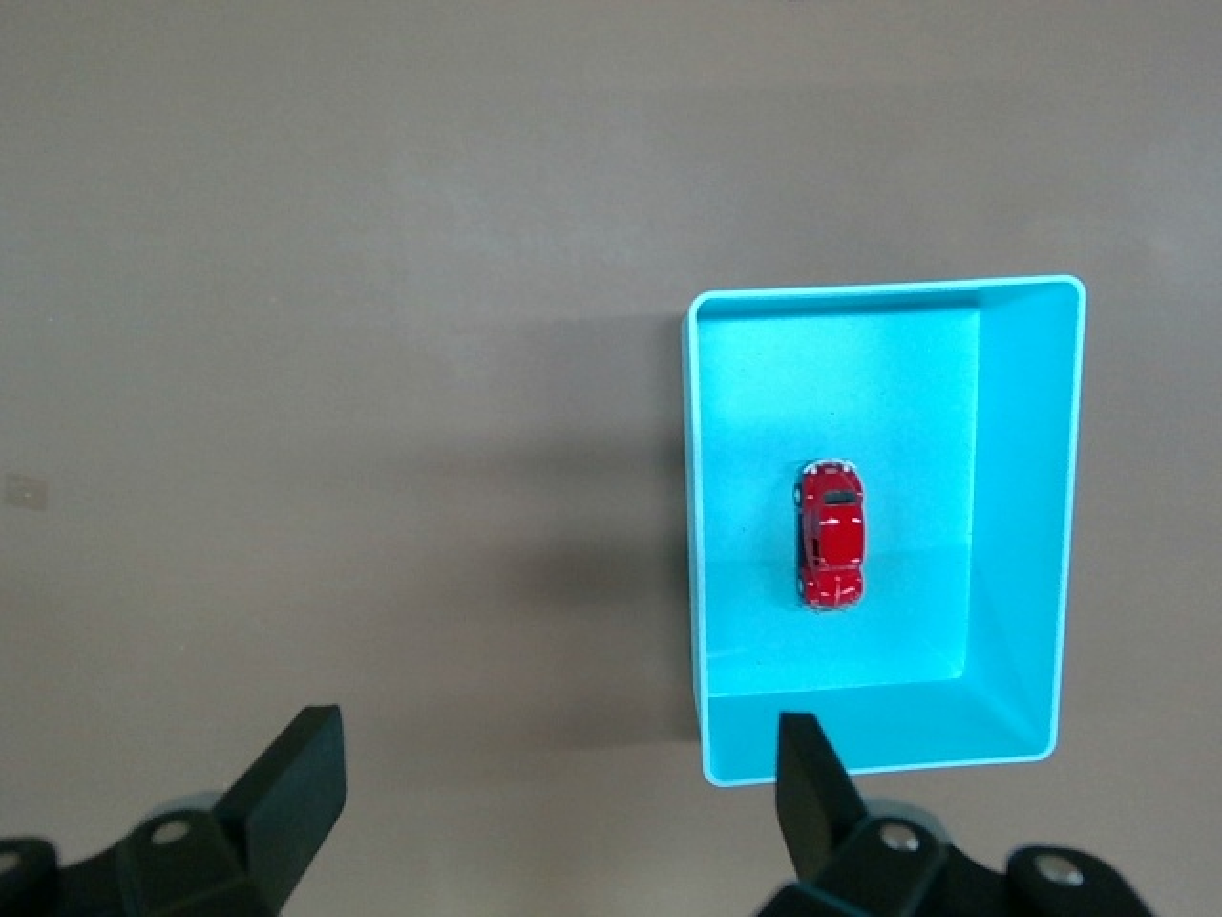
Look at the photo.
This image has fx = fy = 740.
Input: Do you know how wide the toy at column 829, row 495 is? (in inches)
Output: 1.8 in
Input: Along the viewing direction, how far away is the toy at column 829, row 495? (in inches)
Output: 20.5 in
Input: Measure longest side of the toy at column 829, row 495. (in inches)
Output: 4.2 in
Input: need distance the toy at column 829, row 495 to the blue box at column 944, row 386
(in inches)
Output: 4.9 in
